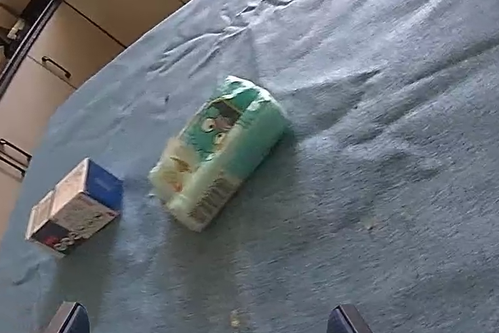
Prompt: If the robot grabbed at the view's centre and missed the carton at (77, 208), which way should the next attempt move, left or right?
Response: left

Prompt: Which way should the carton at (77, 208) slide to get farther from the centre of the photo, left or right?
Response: left

